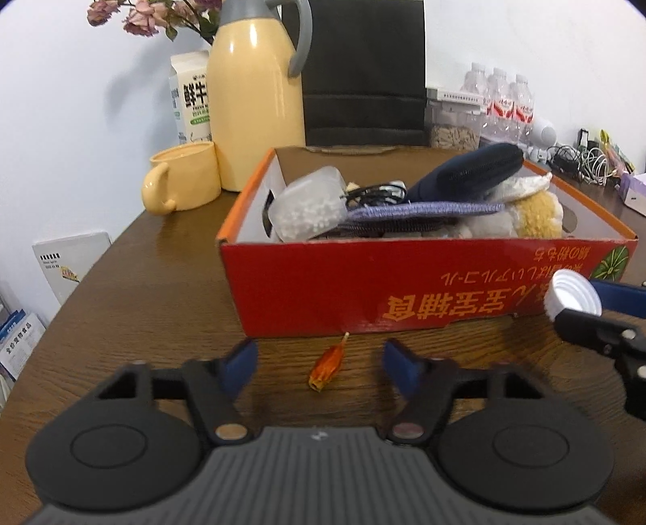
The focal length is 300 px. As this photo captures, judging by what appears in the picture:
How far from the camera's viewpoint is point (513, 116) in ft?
1.70

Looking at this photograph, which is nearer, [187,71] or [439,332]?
[439,332]

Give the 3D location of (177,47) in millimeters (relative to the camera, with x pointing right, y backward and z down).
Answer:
(-312, -467, -484)

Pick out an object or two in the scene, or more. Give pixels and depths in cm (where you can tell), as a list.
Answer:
- clear plastic container [311,208]
- small orange dried petal [327,366]: 15.5 cm
- yellow thermos jug [254,109]: 34.6 cm
- red cardboard box [363,291]: 16.1 cm
- dark pouch [468,172]: 16.5 cm

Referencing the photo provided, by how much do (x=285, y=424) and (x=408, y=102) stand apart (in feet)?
1.74

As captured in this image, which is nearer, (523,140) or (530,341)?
(530,341)

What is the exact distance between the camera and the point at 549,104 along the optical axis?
52.8cm

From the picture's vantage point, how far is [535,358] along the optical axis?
0.509 feet

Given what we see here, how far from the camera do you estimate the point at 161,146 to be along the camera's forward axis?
1.962 ft

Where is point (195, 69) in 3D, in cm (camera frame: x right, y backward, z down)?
(-20.0, -37.3, -32.0)

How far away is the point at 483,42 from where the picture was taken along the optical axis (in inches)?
18.24

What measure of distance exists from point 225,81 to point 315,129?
8.21 inches

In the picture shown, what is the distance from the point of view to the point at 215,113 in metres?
0.35

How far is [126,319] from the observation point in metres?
0.20

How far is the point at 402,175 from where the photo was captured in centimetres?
34.9

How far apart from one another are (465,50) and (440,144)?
0.28 m

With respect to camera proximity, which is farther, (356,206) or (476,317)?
(356,206)

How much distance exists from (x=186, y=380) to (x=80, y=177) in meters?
0.87
